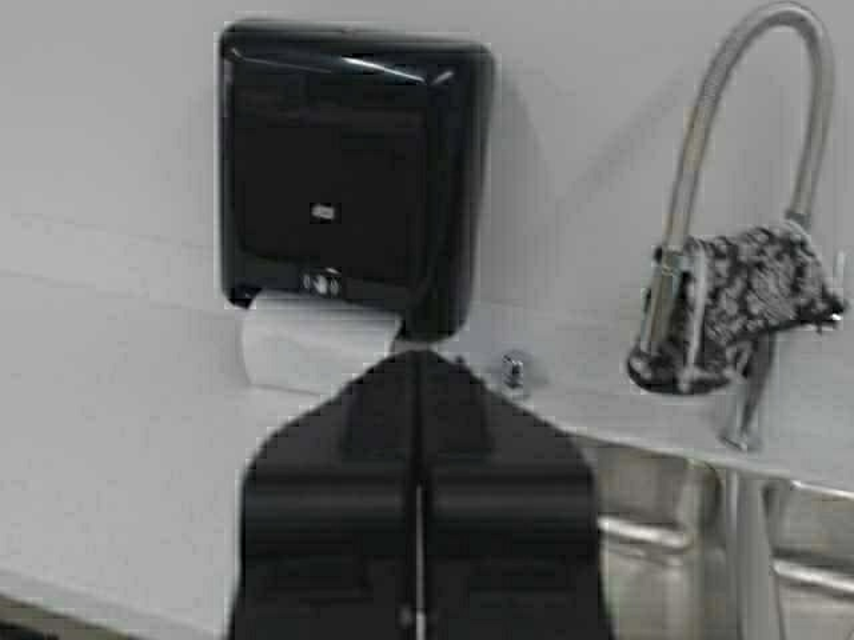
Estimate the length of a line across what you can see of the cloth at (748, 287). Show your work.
True span ≈ 22.7 cm
Edges: (629, 358), (815, 249)
Apparent span = √((815 − 629)² + (358 − 249)²) = 216 px
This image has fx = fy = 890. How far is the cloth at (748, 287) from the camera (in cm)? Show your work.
Depth = focal length × true span ÷ apparent span = 890 × 22.7 ÷ 216 = 93.5 cm
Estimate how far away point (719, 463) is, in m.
1.023
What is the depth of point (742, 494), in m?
0.983
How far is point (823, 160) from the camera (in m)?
0.969
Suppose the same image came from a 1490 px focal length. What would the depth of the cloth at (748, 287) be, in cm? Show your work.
Depth = focal length × true span ÷ apparent span = 1490 × 22.7 ÷ 216 = 156.6 cm
